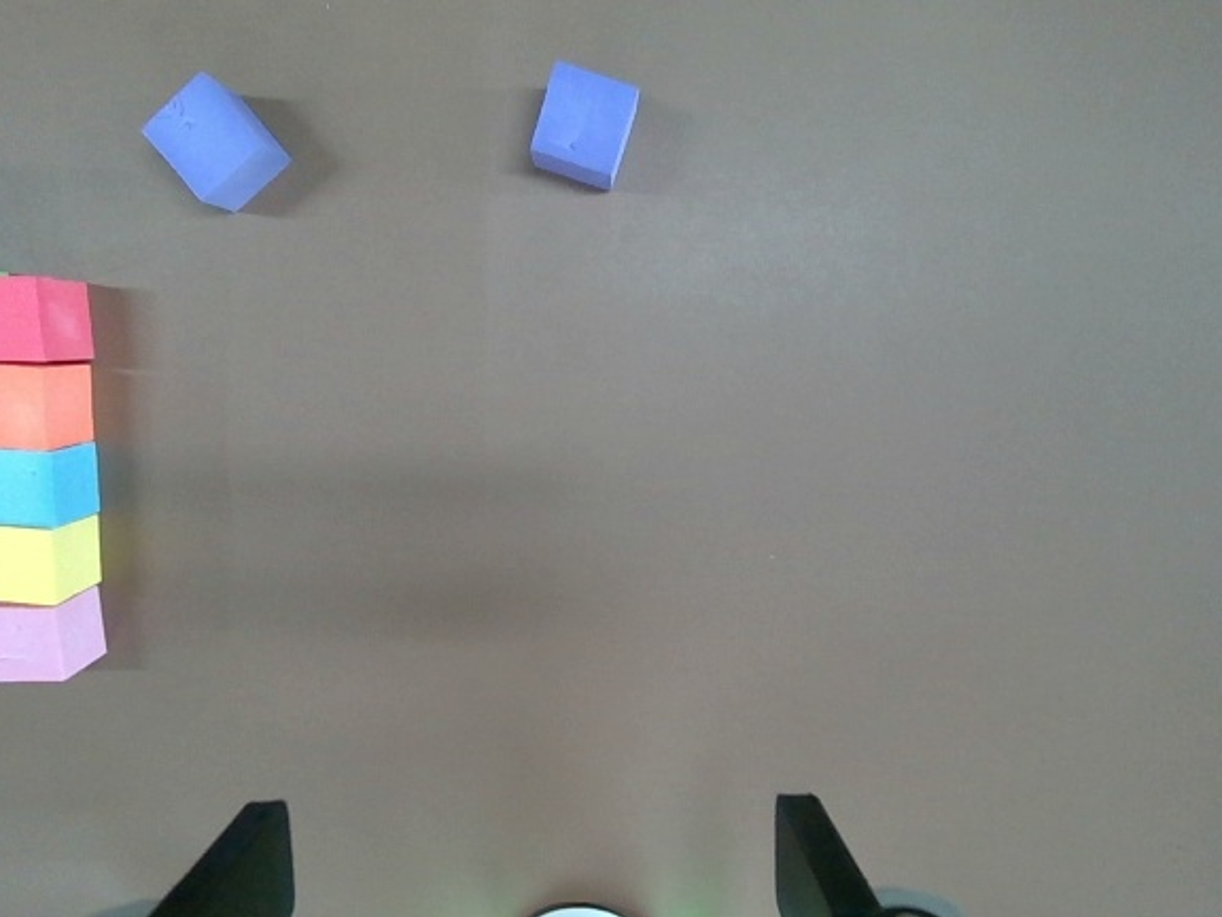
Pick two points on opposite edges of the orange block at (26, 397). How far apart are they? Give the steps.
Real size ≈ 6.1 cm
Edges: (26, 366), (26, 448)
Apparent size = 448 − 366 = 82 px
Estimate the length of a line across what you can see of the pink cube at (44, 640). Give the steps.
Real size ≈ 5.8 cm
Edges: (39, 608), (50, 679)
Apparent size = √((50 − 39)² + (679 − 608)²) = 72 px
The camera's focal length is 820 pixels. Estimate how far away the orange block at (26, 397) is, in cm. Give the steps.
Distance = focal length × real size ÷ apparent size = 820 × 6.1 ÷ 82 = 61.0 cm
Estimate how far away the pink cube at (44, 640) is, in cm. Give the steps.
Distance = focal length × real size ÷ apparent size = 820 × 5.8 ÷ 72 = 66.1 cm
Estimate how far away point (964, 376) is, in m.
0.645
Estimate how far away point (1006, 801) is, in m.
0.723
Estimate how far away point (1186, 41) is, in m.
0.591
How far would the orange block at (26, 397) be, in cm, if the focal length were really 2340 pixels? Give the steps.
Distance = focal length × real size ÷ apparent size = 2340 × 6.1 ÷ 82 = 174.1 cm
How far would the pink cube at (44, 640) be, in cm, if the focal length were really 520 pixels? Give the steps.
Distance = focal length × real size ÷ apparent size = 520 × 5.8 ÷ 72 = 41.9 cm
